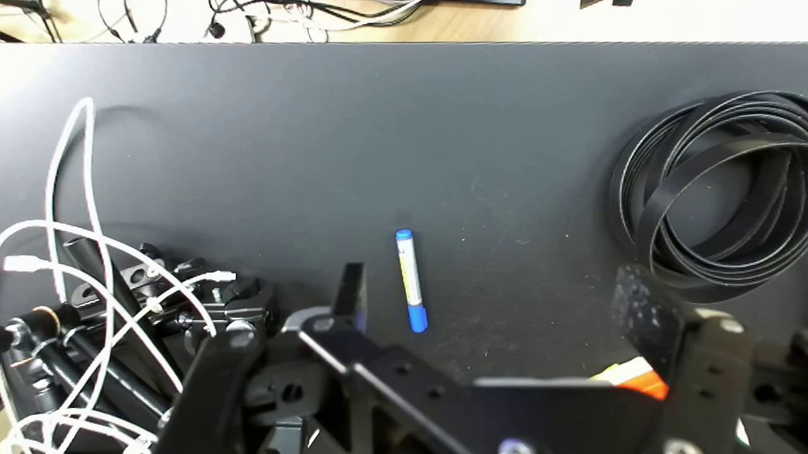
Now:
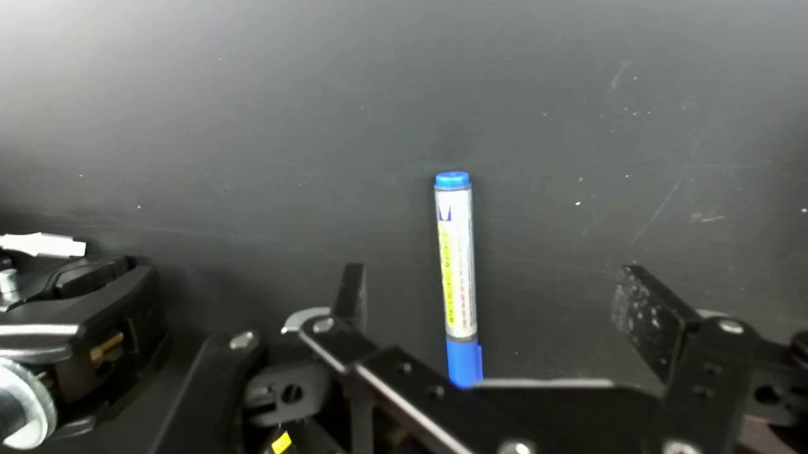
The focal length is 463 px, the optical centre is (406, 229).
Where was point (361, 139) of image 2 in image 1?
[361, 218]
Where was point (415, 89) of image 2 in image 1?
[384, 195]
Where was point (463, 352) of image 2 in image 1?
[415, 312]
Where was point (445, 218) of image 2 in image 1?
[402, 252]
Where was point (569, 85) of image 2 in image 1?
[452, 189]
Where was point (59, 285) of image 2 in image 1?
[237, 293]
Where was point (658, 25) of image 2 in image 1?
[487, 162]
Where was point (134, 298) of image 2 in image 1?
[271, 297]
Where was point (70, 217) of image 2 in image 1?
[227, 261]
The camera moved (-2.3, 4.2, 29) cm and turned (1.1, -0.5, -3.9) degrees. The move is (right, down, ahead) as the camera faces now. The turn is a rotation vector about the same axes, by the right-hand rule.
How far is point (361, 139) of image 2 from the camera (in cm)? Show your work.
In image 1: (361, 218)
Lens distortion: small
With the camera's turn undone = (361, 218) rotated by (-1.1, 0.5, 3.9) degrees = (366, 224)
Shift in y = 224 - 139 = 85 px
Pixels from centre = 224 - 229 = -5 px
Depth = (focal length · move down - pixels from centre · move ahead) / shift = (463 · 4.2 - (-5) · 29) / 85 = (1944.6 - (-145)) / 85 = 2089.6 / 85 = 24.6 cm
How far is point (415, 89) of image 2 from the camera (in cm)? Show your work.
In image 1: (384, 195)
Lens distortion: small
With the camera's turn undone = (384, 195) rotated by (-1.1, 0.5, 3.9) degrees = (390, 203)
Shift in y = 203 - 89 = 114 px
Pixels from centre = 203 - 229 = -26 px
Depth = (focal length · move down - pixels from centre · move ahead) / shift = (463 · 4.2 - (-26) · 29) / 114 = (1944.6 - (-754)) / 114 = 2698.6 / 114 = 23.7 cm
